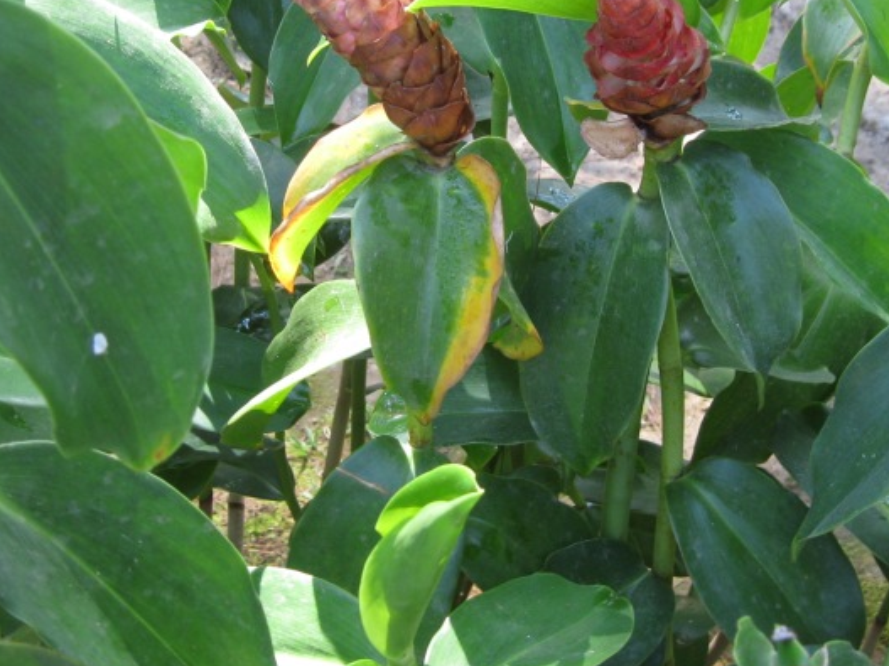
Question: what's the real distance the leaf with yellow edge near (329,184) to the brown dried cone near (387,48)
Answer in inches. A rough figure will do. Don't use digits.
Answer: Three inches.

